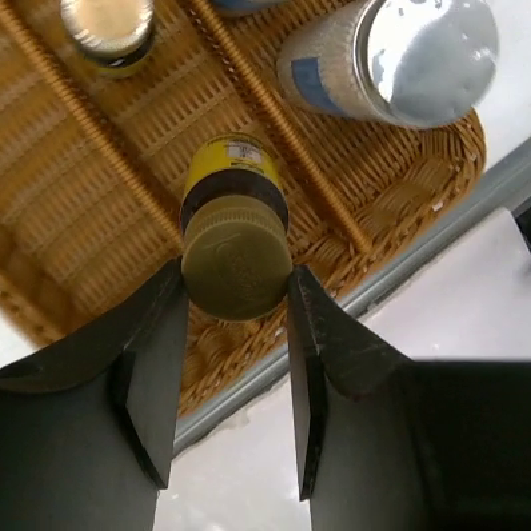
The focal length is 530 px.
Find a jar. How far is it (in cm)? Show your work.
Location: (108, 4)
Endpoints: (63, 20), (154, 20)
Span in pixels = 154 - 63 = 91 px
Actual span ≈ 3.0 cm
Depth = focal length * actual span / span in pixels = 530 * 3.0 / 91 = 17.5 cm
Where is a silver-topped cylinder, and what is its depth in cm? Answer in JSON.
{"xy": [404, 56], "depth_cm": 20.3}
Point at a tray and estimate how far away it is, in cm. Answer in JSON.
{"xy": [36, 170], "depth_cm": 32.4}
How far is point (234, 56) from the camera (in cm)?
28.5
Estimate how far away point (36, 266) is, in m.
0.331
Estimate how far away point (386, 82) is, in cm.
20.4
